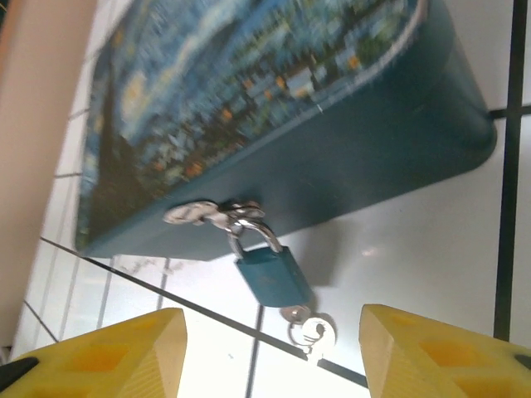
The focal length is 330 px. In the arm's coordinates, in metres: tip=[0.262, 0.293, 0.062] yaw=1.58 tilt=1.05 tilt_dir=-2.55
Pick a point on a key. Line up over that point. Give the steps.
Key: at (311, 327)
Spot straight below the gripper: (364, 320)
Gap right in the picture ≈ -0.025 m
Gap up in the picture ≈ -0.003 m
Picture right, in the arm's axes = (cos(yaw), sin(yaw)) = (cos(1.58), sin(1.58)) = (-0.009, 1.000)
Picture up, in the arm's axes = (-sin(yaw), cos(yaw)) = (-1.000, -0.009)
Move = gap right × picture right + gap up × picture up = -0.025 × (-0.009, 1.000) + (-0.003) × (-1.000, -0.009) = (0.003, -0.025) m
New position = tip + move = (0.262, 0.293) + (0.003, -0.025) = (0.265, 0.268) m
Length of the move = √(0.003² + (-0.025)²) = 0.025 m
Lined up already (within 0.02 m)? 0.025 ≥ 0.02, so no
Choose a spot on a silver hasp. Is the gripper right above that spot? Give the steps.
Silver hasp: at (207, 214)
Spot straight below the gripper: (364, 320)
Gap right in the picture ≈ -0.020 m
Gap up in the picture ≈ 0.035 m
Picture right, in the arm's axes = (cos(yaw), sin(yaw)) = (cos(1.58), sin(1.58)) = (-0.009, 1.000)
Picture up, in the arm's axes = (-sin(yaw), cos(yaw)) = (-1.000, -0.009)
Move = gap right × picture right + gap up × picture up = -0.020 × (-0.009, 1.000) + 0.035 × (-1.000, -0.009) = (-0.035, -0.020) m
New position = tip + move = (0.262, 0.293) + (-0.035, -0.020) = (0.227, 0.273) m
Length of the move = √((-0.035)² + (-0.020)²) = 0.040 m
Lined up (within 0.02 m)? 0.040 ≥ 0.02, so no
